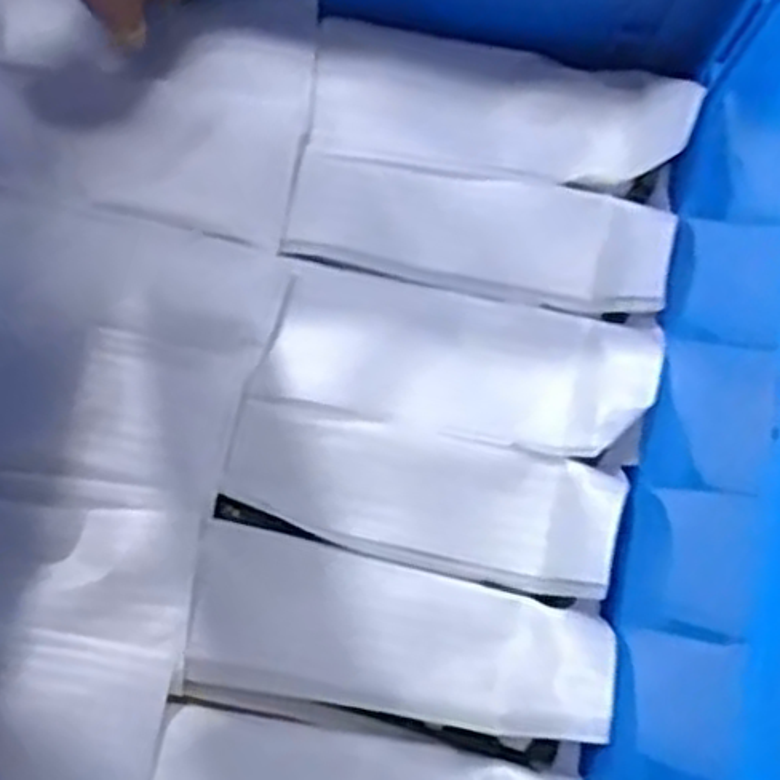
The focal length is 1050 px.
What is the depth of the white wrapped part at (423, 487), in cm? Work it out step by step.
Edges: (227, 461), (616, 541)
Physical size ≈ 22.2 cm
Size in the image = sqrt((616 - 227)^2 + (541 - 461)^2) = 397 px
Distance from the camera = focal length * physical size / size in the image = 1050 * 22.2 / 397 = 58.7 cm
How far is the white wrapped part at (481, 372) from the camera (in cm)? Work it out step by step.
Edges: (277, 328), (654, 401)
Physical size ≈ 22.2 cm
Size in the image = sqrt((654 - 277)^2 + (401 - 328)^2) = 384 px
Distance from the camera = focal length * physical size / size in the image = 1050 * 22.2 / 384 = 60.7 cm
